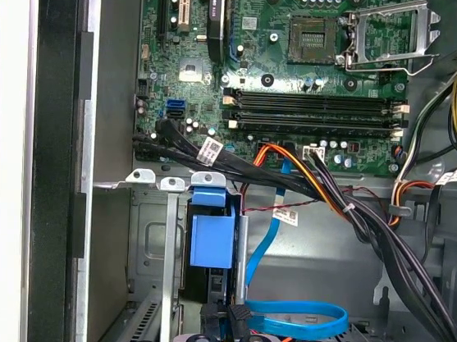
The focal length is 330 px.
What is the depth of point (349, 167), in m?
0.297
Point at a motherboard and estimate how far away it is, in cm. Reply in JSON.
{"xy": [243, 66], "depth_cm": 29.9}
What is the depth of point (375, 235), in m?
0.238
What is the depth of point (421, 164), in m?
0.302
